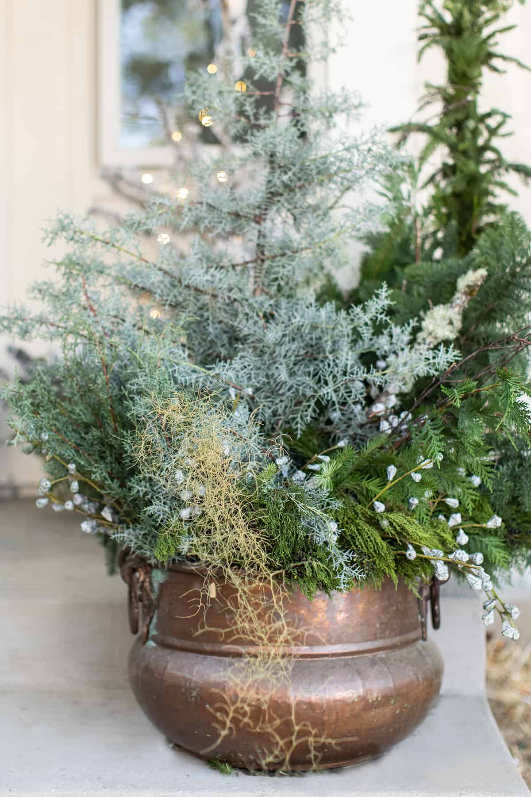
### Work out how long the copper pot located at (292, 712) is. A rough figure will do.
0.4m

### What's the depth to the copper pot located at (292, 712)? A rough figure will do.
1.4m

